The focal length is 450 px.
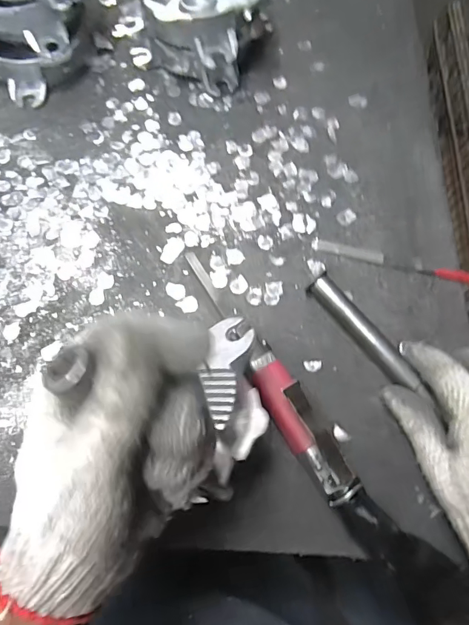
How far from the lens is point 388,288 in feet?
1.46

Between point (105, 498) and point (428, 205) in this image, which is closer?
point (105, 498)

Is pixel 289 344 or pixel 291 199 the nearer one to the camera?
pixel 289 344

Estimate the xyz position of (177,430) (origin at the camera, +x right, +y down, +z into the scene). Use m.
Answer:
(-0.026, 0.052, 0.200)

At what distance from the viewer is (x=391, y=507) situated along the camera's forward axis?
1.253 ft

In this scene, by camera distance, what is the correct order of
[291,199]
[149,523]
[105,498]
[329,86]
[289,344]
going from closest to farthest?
[105,498]
[149,523]
[289,344]
[291,199]
[329,86]

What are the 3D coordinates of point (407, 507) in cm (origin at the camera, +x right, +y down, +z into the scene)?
(13.8, 15.7, 38.0)

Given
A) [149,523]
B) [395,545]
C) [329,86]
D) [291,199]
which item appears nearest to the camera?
[149,523]

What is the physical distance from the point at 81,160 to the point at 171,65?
16.3 centimetres

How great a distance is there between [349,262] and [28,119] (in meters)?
0.39

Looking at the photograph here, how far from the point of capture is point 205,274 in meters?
0.43

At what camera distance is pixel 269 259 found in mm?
450

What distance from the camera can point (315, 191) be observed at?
1.576 ft

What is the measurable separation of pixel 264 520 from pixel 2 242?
0.36 m

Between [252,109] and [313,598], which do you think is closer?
[313,598]

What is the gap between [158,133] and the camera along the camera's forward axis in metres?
0.50

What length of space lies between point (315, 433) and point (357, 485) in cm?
5.2

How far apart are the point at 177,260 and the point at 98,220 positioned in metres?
0.10

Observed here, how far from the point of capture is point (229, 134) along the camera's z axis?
50.2 cm

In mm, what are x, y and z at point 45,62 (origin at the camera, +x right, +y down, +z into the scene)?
(-210, -276, 479)

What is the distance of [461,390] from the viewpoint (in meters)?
0.35

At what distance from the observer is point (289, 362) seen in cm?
41.4

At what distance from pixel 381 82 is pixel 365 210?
17.5 cm
